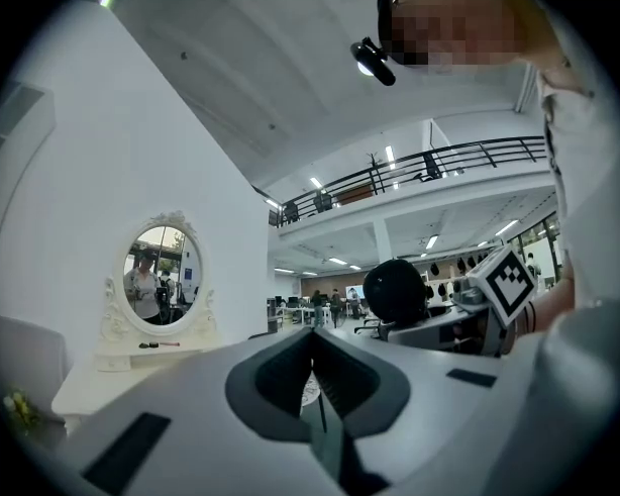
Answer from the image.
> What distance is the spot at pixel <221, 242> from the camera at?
0.99 meters
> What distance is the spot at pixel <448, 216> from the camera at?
2.65 meters
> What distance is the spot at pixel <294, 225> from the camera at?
3.61 meters
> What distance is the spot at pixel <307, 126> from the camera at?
3.55 meters
